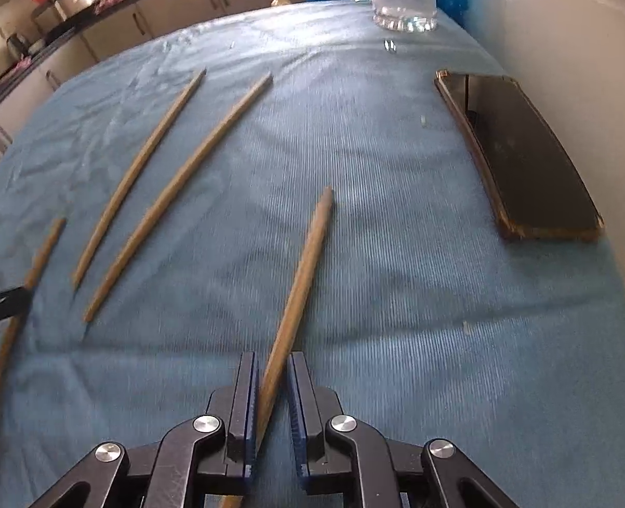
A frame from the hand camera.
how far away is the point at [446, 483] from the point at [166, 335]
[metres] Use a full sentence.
Going straight from the point at [166, 335] to the point at [446, 483] covers 0.135 meters.
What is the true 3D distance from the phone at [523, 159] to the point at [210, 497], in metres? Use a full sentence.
Measured point to point, the phone at [523, 159] and the point at [210, 497] are 0.249 meters apart.
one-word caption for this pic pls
Chopsticks
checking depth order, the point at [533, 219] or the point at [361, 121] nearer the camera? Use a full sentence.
The nearer to the camera, of the point at [533, 219] and the point at [361, 121], is the point at [533, 219].
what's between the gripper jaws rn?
a thin wooden stick
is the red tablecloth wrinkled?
The cloth is wrinkled, but it's blue, not red.
